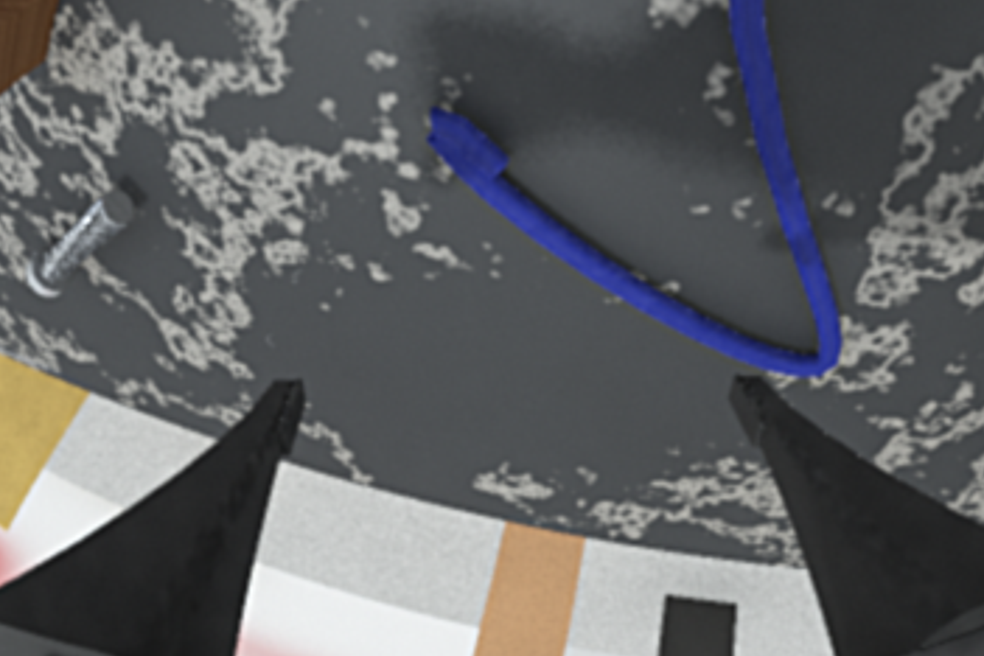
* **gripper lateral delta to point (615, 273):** 25 millimetres to the right
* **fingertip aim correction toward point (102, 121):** 116 millimetres to the left, 37 millimetres up
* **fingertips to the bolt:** 155 millimetres
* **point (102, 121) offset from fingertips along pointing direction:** 73 millimetres
